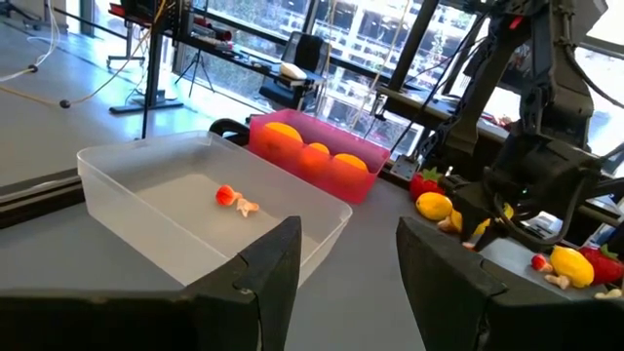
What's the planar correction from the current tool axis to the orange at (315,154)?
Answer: The gripper should go 0.4 inches to the left and 3.6 inches down.
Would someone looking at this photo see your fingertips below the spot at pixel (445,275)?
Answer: No.
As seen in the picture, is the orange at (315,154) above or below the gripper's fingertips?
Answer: In the picture, the orange at (315,154) is above the gripper's fingertips.
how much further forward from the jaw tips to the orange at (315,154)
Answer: Close to 17.0 inches.
